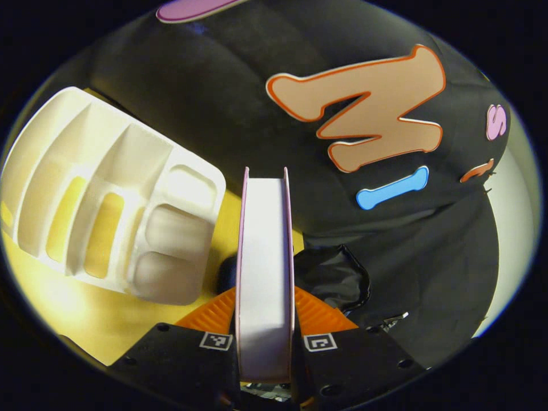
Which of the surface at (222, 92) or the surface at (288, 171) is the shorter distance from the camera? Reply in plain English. The surface at (222, 92), I think.
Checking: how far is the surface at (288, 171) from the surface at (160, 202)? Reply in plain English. It comes to 291 mm.
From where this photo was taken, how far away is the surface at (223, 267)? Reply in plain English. It's about 488 mm away.
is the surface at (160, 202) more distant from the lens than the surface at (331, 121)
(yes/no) No.
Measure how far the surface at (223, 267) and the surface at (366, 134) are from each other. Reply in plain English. It's about 519 mm.
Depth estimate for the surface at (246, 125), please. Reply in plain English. 290 mm.
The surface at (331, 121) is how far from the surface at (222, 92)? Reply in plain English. They're about 183 mm apart.
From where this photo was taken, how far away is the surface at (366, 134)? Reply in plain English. Looks like 290 mm.
